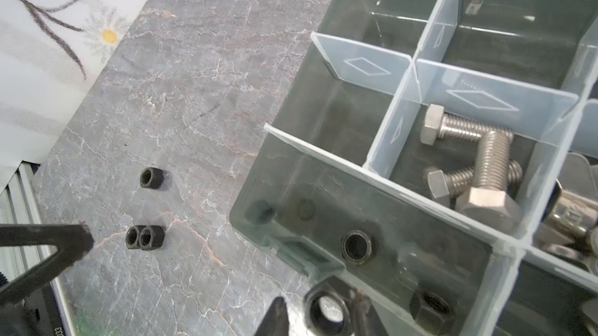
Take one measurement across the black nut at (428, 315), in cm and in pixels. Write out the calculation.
Physical size ≈ 2.1 cm
Opposite edges: (422, 328), (440, 297)
Size in the image = √((440 - 422)² + (328 - 297)²) = 36 px
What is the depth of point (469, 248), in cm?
15.7
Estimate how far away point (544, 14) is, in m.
0.153
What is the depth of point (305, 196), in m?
0.210
